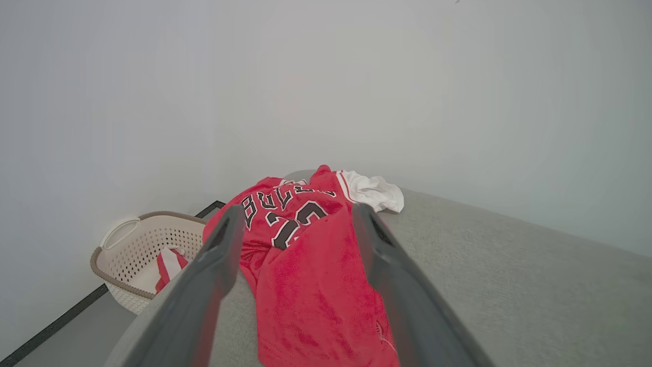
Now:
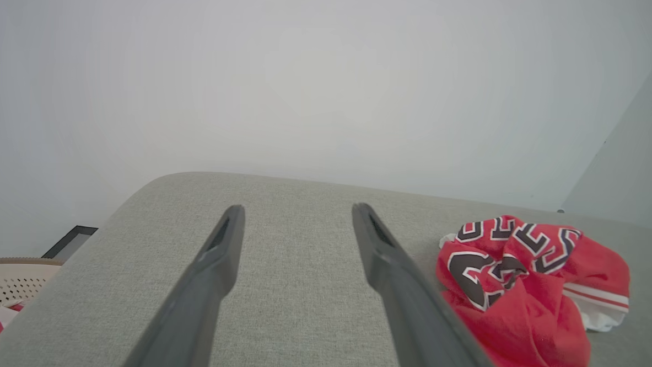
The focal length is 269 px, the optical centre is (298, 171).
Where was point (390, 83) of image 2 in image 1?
[539, 108]
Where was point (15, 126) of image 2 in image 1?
[196, 115]
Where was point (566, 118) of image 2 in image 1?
out of view
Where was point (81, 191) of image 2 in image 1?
[230, 171]
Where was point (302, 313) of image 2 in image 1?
hidden
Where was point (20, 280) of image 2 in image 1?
[179, 231]
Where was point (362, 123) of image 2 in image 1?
[498, 146]
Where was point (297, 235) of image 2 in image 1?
[428, 240]
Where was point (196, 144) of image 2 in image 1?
[327, 147]
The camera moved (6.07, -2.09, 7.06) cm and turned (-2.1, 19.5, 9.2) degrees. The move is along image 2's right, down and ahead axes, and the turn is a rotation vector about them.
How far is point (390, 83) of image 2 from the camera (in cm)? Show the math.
Same point in image 1: (539, 108)
Lens distortion: too large to triangulate
Depth ≈ 56.5 cm
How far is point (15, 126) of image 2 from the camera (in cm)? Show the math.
Same point in image 1: (196, 115)
Lens distortion: too large to triangulate
Depth ≈ 58.1 cm
